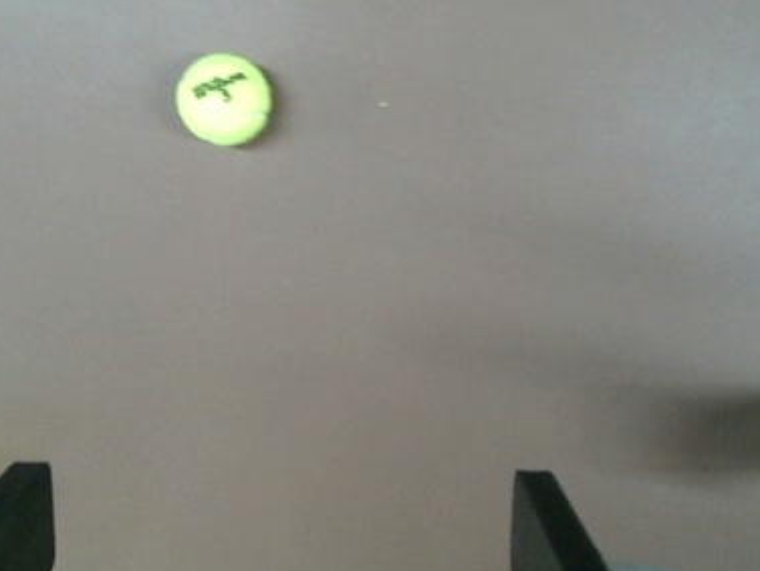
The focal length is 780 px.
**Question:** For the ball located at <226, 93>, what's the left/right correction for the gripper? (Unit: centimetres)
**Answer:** Approximately 6.8 cm to the left.

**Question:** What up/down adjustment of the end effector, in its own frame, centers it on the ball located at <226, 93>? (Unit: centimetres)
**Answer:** It's 11.7 cm up.

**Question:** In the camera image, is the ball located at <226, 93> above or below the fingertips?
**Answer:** The ball located at <226, 93> appears above the fingertips in the camera image.

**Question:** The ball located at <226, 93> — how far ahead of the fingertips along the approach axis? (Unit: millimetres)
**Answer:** 419 mm ahead.

